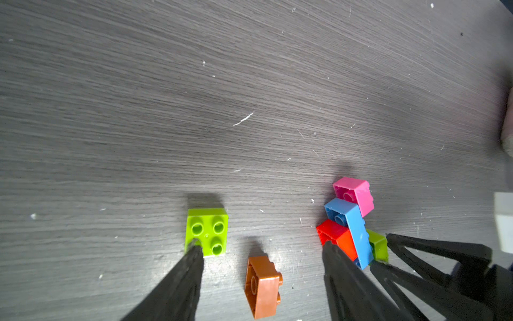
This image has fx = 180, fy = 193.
Q1. Someone faces the lens and wants the pink brick at (351, 188). Starting from the lime green brick at (207, 221), which way should they reach, their right or left?
A1. left

Q2. Suppose a hand passes sideways just in front of the lens, blocking the pink brick at (351, 188) later than the lime green brick at (207, 221). From which side, right or left, did it enter?
A2. left

Q3. To widen the gap between the orange plastic brick at (264, 280) and the blue brick at (342, 212) by nudging only the blue brick at (342, 212), which side of the blue brick at (342, 212) do you touch, left or right, in the camera's view?
A3. left

Q4. If the robot's rightward approach in the camera view was meant to end in line with the blue brick at (342, 212), which error did it make, stopped short or overshot?
A4. stopped short

